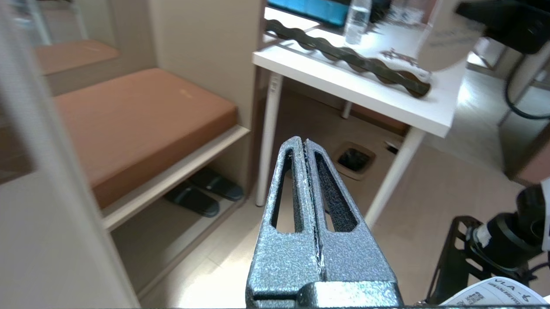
### How far off is point x=246, y=94 from whoever took this picture? Measure in inches.
38.6 in

### How far off is point x=359, y=110 from whoever took this picture? Measure in inches.
80.5 in

### How far off is point x=30, y=171 from whoever took this picture? Measure in inches.
9.5 in

### How far off is point x=181, y=194 from whoever took this picture? Measure in inches.
45.9 in

### How far off is point x=432, y=186 from whoever took this picture? Measure in inches.
62.2 in

